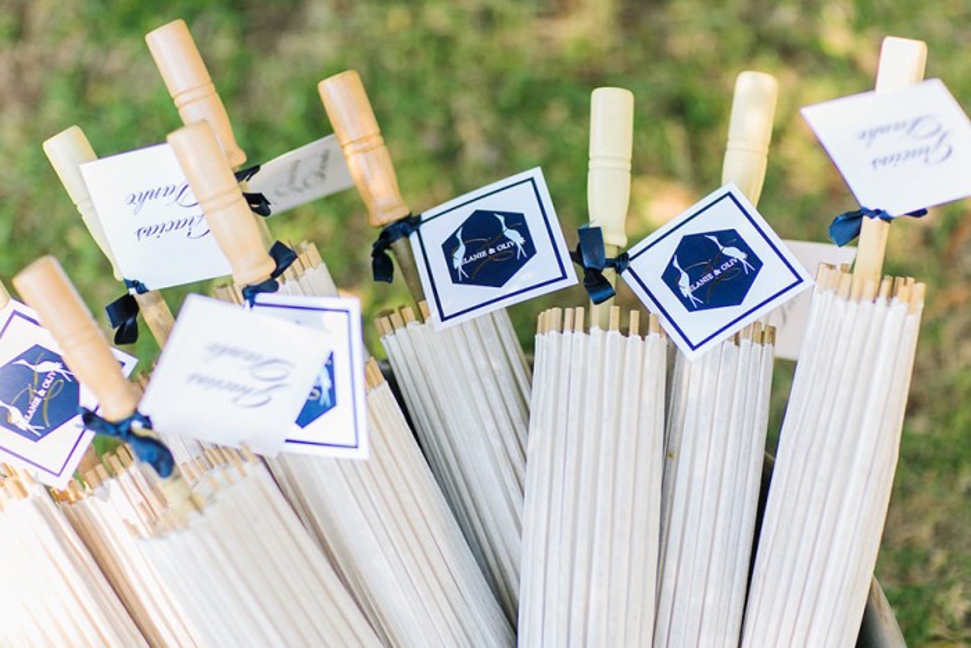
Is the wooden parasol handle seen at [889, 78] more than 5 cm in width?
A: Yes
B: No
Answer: B
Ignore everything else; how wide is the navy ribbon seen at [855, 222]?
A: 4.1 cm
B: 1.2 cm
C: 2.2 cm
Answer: B
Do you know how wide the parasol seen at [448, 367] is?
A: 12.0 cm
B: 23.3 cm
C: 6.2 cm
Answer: C
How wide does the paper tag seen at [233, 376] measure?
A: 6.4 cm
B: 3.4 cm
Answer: A
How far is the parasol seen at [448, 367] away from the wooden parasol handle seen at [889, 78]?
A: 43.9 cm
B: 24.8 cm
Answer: B
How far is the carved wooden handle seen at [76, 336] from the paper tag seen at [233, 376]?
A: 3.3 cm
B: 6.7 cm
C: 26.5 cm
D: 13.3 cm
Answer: B
